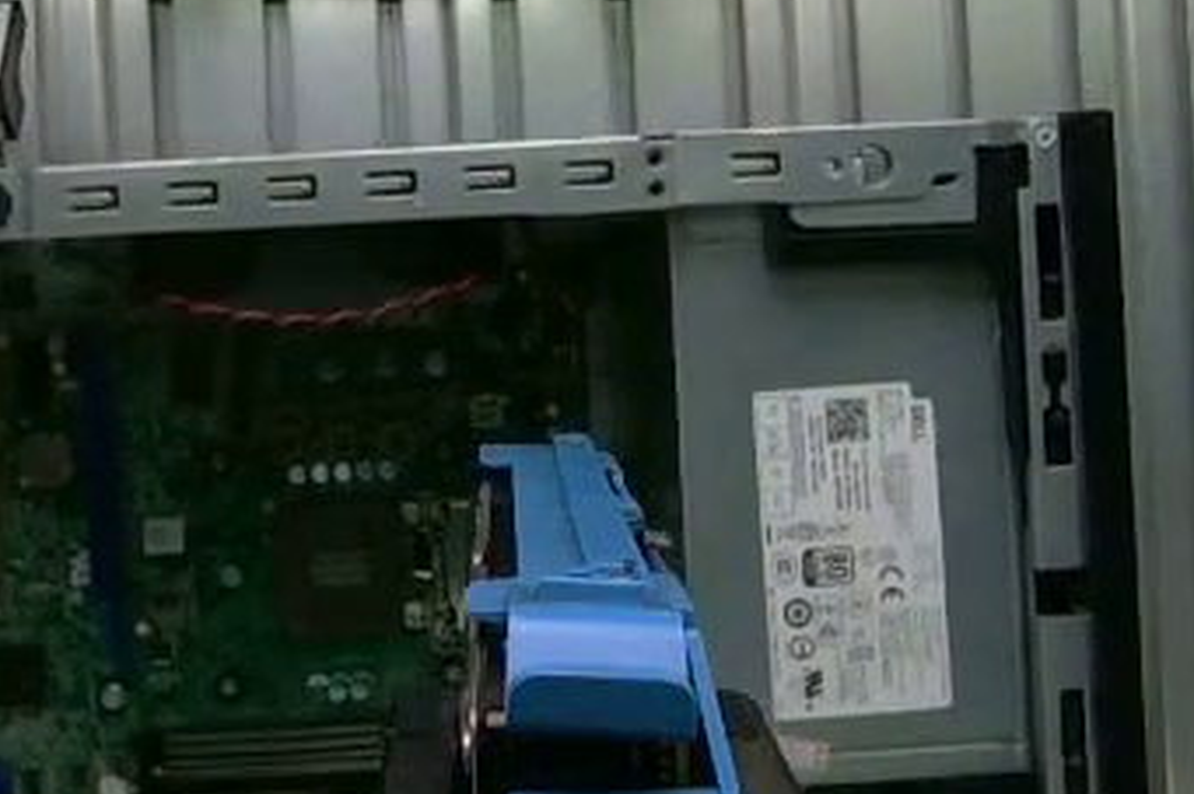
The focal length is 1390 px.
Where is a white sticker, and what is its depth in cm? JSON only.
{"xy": [842, 456], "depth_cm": 32.5}
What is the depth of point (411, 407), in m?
0.461
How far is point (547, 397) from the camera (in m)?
0.461
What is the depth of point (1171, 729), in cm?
48.7
